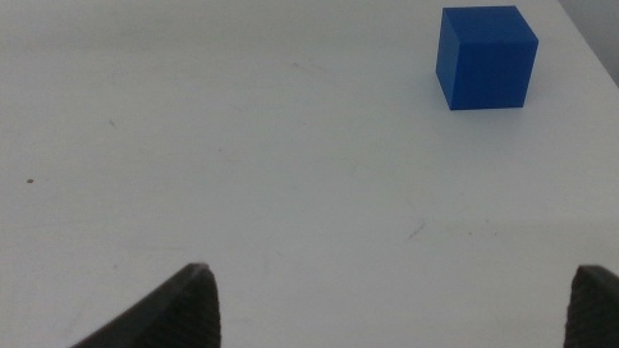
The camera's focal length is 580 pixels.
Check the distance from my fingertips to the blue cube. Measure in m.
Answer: 0.264 m.
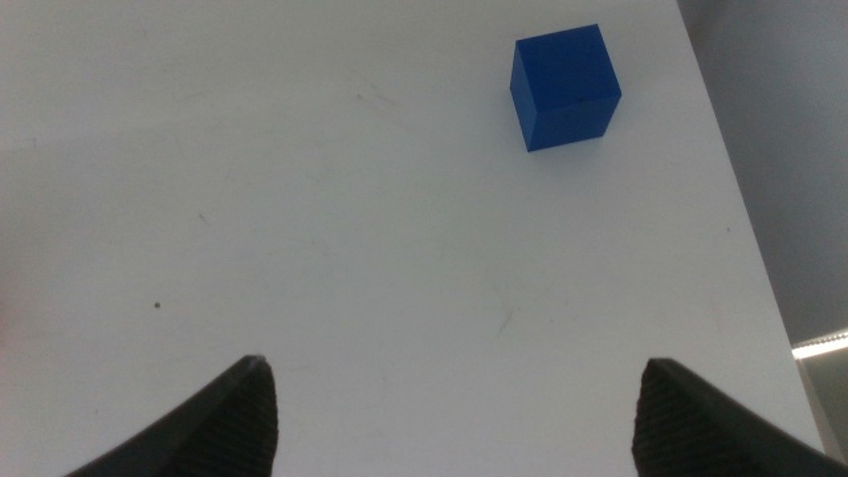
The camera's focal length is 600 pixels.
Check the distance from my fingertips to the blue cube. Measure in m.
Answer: 0.270 m.
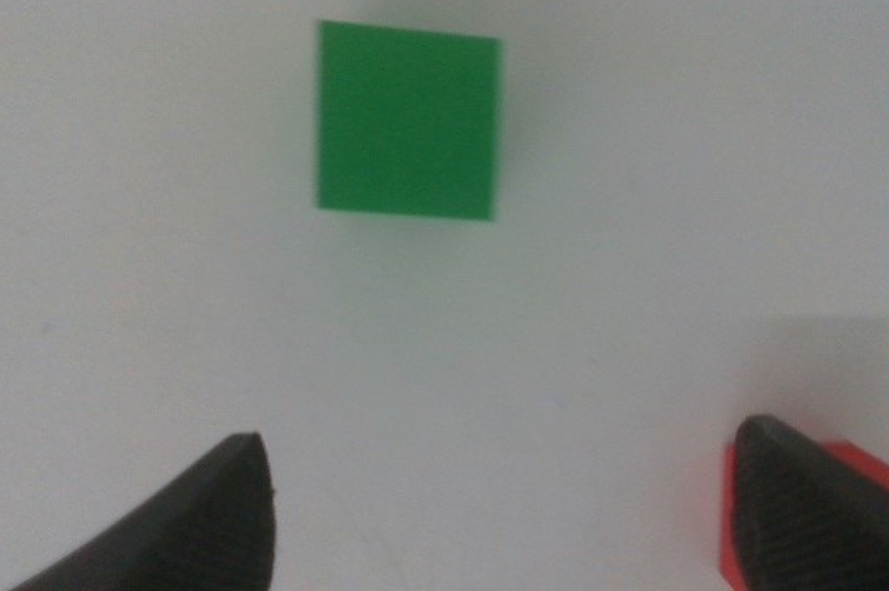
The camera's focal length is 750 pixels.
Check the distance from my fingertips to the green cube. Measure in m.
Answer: 0.126 m.
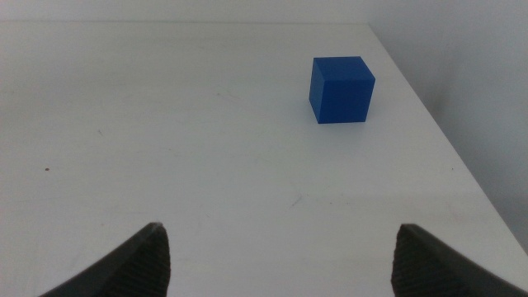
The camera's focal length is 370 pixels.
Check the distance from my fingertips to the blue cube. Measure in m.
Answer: 0.265 m.
